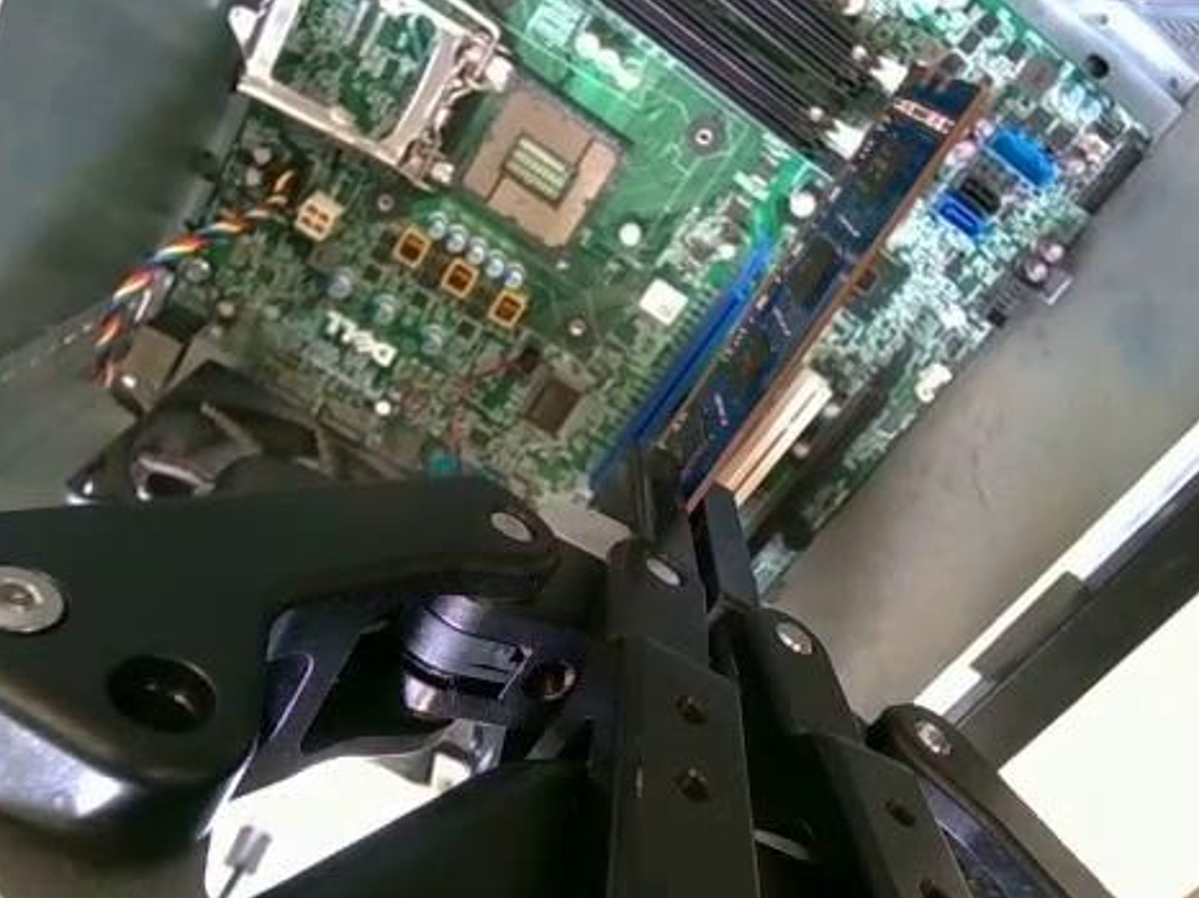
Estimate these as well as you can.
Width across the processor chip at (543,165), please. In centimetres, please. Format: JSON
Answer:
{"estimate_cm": 3.9}
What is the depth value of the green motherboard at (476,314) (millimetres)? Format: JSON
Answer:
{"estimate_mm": 351}
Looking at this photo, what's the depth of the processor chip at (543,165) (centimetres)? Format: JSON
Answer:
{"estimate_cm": 32.7}
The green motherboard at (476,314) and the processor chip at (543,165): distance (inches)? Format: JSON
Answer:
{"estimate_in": 2.2}
